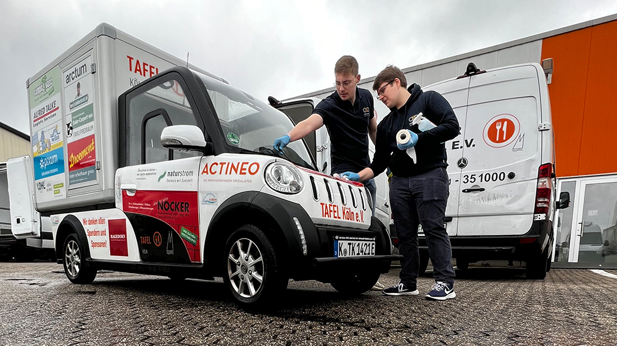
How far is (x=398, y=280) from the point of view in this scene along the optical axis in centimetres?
452

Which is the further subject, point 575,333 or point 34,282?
point 34,282

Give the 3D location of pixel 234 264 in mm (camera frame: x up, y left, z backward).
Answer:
(-590, 482, -2498)

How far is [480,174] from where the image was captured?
4.60 metres

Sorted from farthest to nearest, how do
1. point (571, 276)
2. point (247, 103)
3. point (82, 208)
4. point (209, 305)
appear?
point (571, 276), point (82, 208), point (247, 103), point (209, 305)

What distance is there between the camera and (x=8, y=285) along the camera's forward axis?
400 cm

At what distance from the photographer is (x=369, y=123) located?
11.3ft

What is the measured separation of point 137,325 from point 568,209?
9.02 meters

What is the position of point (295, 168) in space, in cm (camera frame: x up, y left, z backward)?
(3, 8, -248)

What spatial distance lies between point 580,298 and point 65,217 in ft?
16.1

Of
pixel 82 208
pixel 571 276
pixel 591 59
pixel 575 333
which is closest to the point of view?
pixel 575 333

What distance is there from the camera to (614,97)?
812 centimetres

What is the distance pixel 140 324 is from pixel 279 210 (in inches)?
38.5

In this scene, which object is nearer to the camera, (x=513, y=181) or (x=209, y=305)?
(x=209, y=305)

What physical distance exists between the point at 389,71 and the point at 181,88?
1627 millimetres

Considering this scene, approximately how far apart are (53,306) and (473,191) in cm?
426

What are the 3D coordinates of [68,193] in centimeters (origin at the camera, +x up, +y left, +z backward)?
(-21, 252, -404)

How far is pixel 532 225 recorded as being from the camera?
4207 millimetres

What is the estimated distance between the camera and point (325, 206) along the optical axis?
97.0 inches

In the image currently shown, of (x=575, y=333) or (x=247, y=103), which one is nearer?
(x=575, y=333)

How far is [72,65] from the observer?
13.2ft

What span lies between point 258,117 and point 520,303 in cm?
243

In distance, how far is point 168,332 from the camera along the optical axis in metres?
1.93
